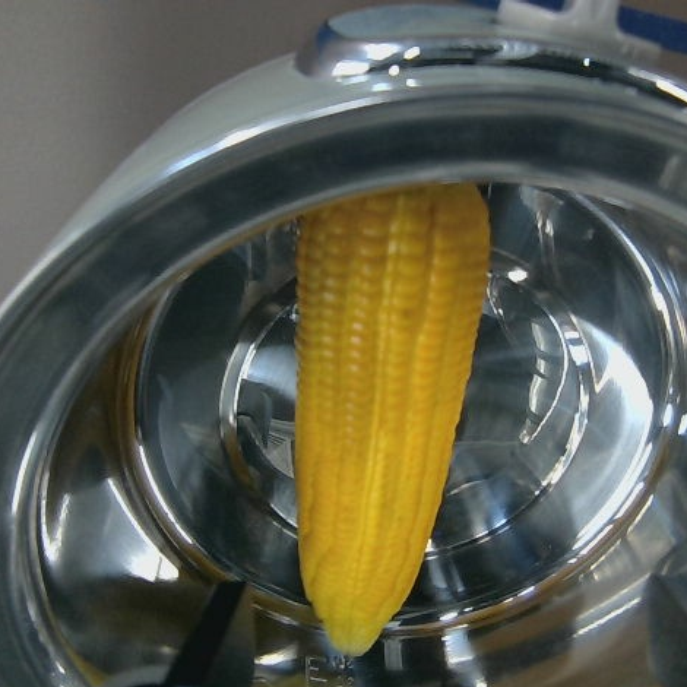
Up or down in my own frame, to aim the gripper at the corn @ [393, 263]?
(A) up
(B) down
(A)
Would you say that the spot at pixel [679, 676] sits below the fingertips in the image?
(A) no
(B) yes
(B)
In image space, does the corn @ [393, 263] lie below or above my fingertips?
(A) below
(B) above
(B)
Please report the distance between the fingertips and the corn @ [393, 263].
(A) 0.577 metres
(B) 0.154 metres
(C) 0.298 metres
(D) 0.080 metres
(D)
